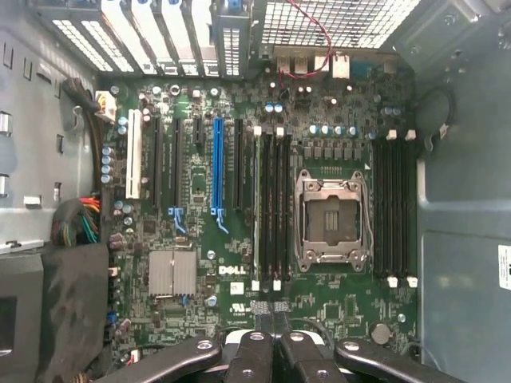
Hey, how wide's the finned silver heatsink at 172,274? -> about 1.7 in
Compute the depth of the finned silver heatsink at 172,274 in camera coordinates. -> about 11.9 in
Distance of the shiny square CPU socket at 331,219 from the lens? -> about 12.6 in
